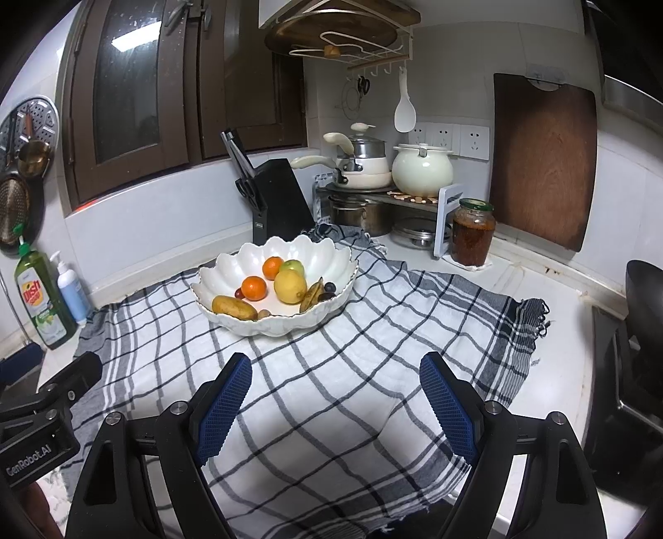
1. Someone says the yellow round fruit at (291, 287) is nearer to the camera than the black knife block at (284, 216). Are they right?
yes
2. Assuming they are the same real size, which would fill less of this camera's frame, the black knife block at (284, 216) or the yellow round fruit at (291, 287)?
the black knife block
